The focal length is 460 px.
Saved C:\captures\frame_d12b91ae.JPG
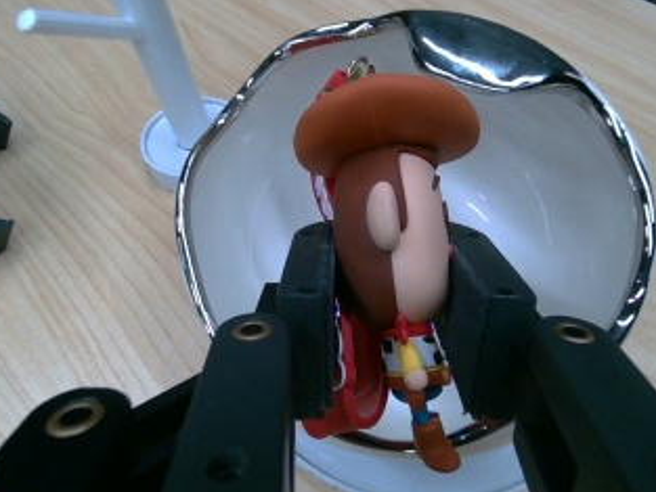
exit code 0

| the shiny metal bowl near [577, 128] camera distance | 12.1 cm |
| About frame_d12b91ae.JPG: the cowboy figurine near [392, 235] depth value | 8.4 cm |
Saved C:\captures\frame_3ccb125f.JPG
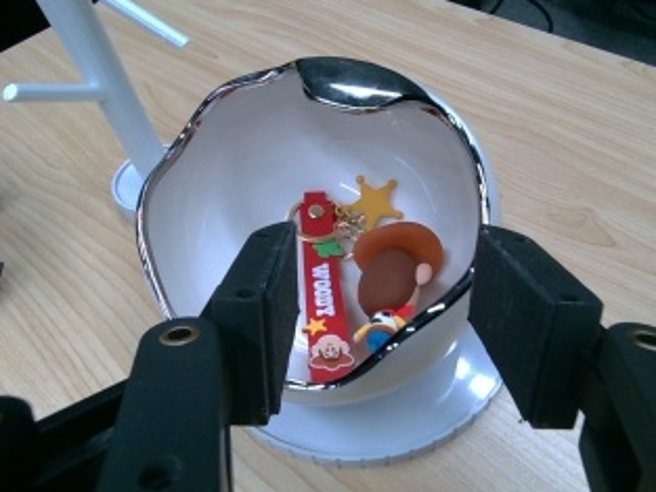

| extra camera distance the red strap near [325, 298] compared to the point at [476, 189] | 5.8 cm |
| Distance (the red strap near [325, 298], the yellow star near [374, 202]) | 5.8 cm |
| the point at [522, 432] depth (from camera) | 19.5 cm |
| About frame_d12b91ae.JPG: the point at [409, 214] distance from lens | 8.6 cm |
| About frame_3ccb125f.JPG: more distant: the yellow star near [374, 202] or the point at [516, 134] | The point at [516, 134] |
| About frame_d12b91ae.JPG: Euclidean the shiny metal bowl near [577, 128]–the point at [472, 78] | 3.5 cm |
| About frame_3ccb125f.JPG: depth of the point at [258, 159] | 22.0 cm |
